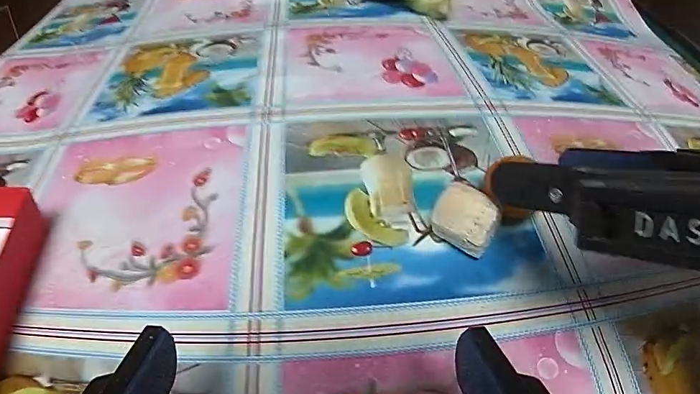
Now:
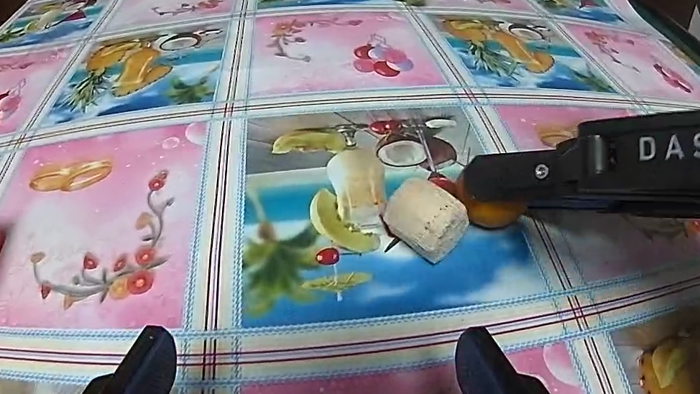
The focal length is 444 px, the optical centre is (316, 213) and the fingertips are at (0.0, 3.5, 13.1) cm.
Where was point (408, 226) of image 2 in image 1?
[456, 222]
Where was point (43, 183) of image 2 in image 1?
[88, 177]
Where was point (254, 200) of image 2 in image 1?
[293, 197]
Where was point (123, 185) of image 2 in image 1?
[168, 180]
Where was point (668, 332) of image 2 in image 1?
[670, 325]
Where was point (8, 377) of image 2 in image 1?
[57, 355]
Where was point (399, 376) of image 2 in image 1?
[427, 355]
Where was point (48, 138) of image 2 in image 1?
[91, 135]
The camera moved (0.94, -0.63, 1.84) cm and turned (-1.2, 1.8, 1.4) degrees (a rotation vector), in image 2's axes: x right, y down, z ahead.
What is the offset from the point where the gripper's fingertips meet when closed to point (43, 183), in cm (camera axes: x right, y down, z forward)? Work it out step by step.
Same point in image 1: (88, 177)
Lens distortion: too large to triangulate
Depth ≈ 21.1 cm
Right of the camera ≈ -15.0 cm
Down from the camera ≈ -1.6 cm
Offset = (right, down, depth) - fingertips = (-15.0, -1.6, 21.1) - (0.0, 3.5, 13.1) = (-15.0, -5.1, 8.0) cm
Between the fingers? no
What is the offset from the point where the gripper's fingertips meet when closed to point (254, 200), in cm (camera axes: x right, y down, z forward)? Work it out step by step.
Same point in image 1: (293, 197)
Lens distortion: small
Without the rotation = (293, 197) rotated by (1.2, -1.8, -1.4) degrees = (278, 188)
Shift in x = 278 - 254 = 24 px
Pixels from centre = 278 - 316 = -38 px
Depth = (focal length · move right - pixels from centre · move ahead) / shift = (444 · 0.94 - (-38) · 1.84) / 24 = (417.36 - (-69.92)) / 24 = 487.28 / 24 = 20.3 cm
Right of the camera = (x - centre x) · depth / focal length = (254 - 316) · 20.3 / 444 = -2.8 cm
Down from the camera = (y - centre y) · depth / focal length = (200 - 213) · 20.3 / 444 = -0.6 cm
Offset = (right, down, depth) - fingertips = (-2.8, -0.6, 20.3) - (0.0, 3.5, 13.1) = (-2.8, -4.1, 7.2) cm
Between the fingers? no
